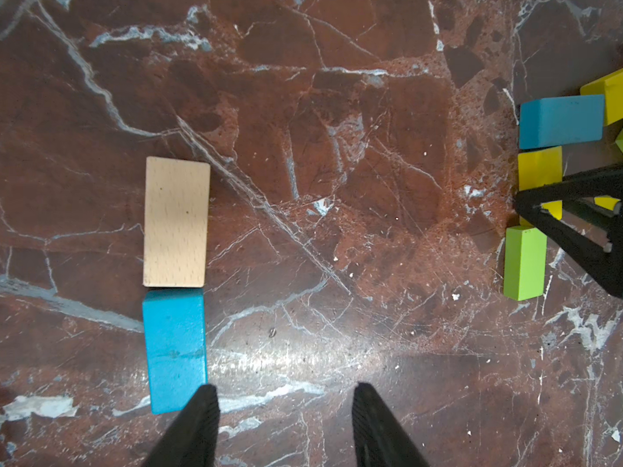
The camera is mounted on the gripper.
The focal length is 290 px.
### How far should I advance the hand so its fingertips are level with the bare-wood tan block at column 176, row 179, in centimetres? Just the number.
7

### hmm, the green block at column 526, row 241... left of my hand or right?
right

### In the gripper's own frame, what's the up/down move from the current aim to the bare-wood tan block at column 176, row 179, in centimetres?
5 up

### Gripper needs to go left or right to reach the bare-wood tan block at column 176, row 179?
left

